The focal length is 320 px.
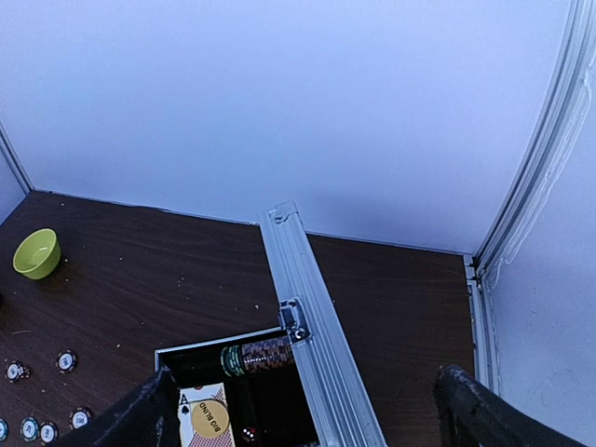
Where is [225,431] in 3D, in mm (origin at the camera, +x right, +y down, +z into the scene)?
(-88, 239, 297)

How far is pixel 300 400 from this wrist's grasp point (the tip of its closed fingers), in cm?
29.2

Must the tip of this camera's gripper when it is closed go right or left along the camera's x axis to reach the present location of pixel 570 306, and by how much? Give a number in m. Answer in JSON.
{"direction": "right", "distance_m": 0.309}

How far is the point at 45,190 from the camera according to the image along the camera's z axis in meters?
0.683

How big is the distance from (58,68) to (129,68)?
19.5 centimetres

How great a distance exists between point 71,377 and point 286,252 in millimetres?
418

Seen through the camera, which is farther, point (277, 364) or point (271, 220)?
point (277, 364)

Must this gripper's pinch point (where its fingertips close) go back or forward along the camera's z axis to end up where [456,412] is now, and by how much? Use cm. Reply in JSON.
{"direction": "back", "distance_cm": 1.7}

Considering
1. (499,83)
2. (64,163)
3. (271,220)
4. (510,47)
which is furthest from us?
(64,163)

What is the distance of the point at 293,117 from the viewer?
430mm

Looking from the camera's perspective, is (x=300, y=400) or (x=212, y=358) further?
(x=212, y=358)

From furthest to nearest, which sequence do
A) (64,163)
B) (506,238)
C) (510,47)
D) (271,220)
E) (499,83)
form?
(64,163) > (506,238) > (499,83) > (510,47) > (271,220)

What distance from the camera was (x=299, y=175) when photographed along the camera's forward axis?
1.624ft

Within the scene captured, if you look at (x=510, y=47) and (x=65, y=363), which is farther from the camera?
(x=65, y=363)

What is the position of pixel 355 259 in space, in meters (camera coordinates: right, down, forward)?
(0.086, 0.063, 0.515)

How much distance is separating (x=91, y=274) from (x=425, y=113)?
609 mm

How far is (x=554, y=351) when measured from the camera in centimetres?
26.9

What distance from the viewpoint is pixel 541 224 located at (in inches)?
14.54

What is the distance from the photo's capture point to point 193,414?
12.19 inches

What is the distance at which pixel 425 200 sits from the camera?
474mm

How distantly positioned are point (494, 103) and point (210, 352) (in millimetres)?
491

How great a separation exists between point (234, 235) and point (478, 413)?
0.521m

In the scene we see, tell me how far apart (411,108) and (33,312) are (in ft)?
2.329

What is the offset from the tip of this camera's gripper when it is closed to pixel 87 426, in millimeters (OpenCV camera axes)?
(-54, -5, -40)

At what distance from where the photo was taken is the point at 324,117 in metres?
0.420

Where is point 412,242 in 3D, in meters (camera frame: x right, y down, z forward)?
(0.193, 0.037, 0.537)

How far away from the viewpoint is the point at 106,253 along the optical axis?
0.522 metres
